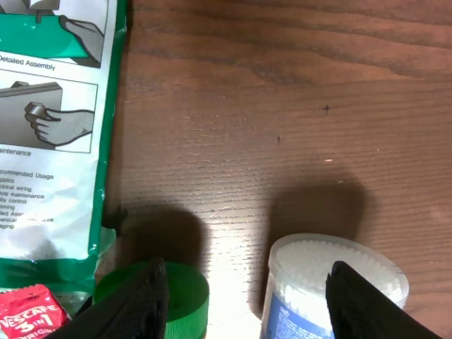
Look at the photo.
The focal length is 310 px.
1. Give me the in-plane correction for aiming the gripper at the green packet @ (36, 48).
left 11.2 cm; up 6.0 cm
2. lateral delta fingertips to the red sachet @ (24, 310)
left 12.0 cm
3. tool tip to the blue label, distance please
8.2 cm
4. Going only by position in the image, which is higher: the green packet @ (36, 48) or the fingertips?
the green packet @ (36, 48)
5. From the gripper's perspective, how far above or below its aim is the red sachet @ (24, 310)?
down 6.6 cm
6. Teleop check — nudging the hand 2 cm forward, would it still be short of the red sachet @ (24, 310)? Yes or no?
yes
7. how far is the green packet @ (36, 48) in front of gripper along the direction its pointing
9.9 cm
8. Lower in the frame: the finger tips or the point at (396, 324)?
the point at (396, 324)
